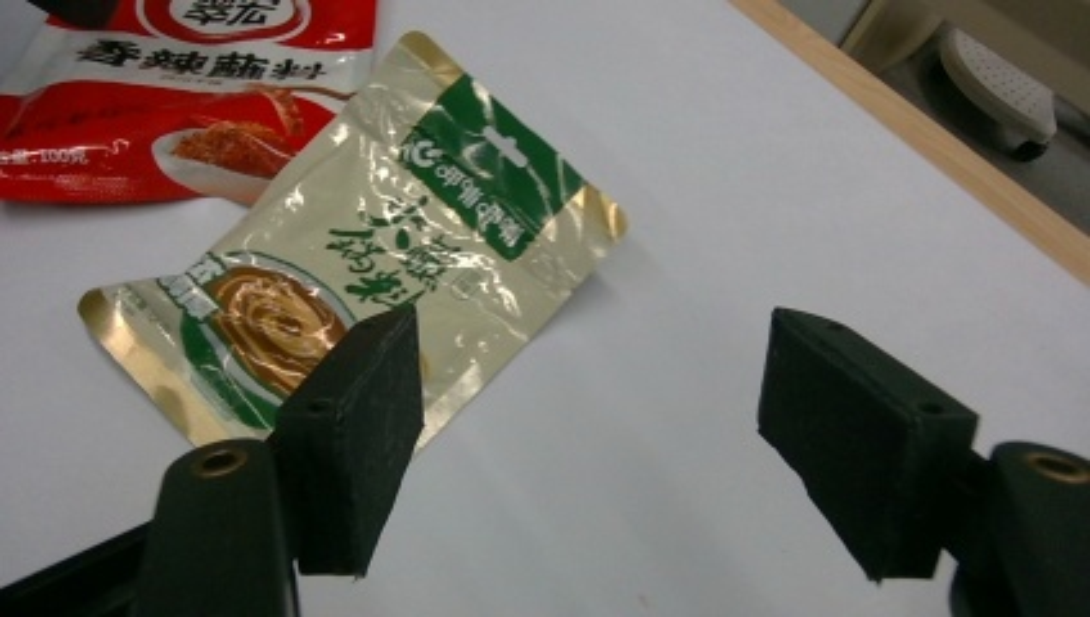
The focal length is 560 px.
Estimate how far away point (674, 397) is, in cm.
23.4
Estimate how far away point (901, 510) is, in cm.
7.0
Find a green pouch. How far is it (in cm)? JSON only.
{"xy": [374, 271], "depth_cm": 22.1}
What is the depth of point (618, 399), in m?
0.229
